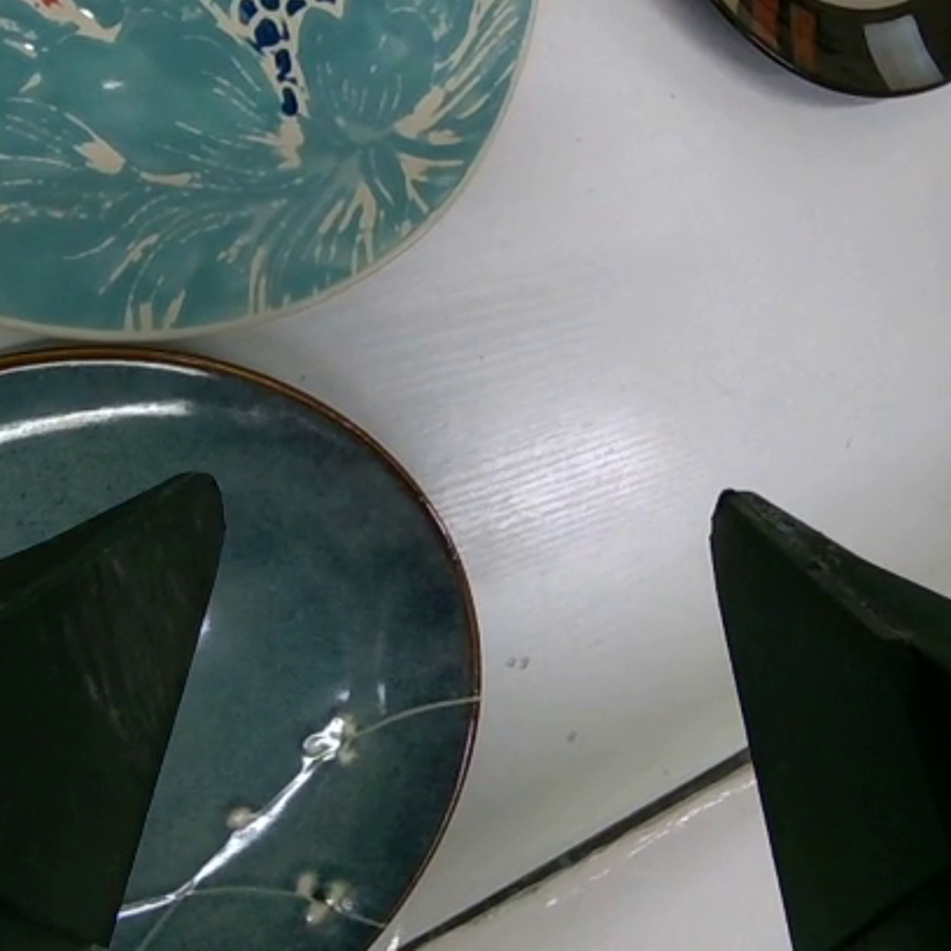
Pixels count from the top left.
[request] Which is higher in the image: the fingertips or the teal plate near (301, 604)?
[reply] the fingertips
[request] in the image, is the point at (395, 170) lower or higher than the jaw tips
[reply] higher
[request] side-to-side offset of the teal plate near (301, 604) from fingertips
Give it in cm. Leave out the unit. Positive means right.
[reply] -5.2
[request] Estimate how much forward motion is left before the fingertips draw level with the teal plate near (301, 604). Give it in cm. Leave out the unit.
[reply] 4.0
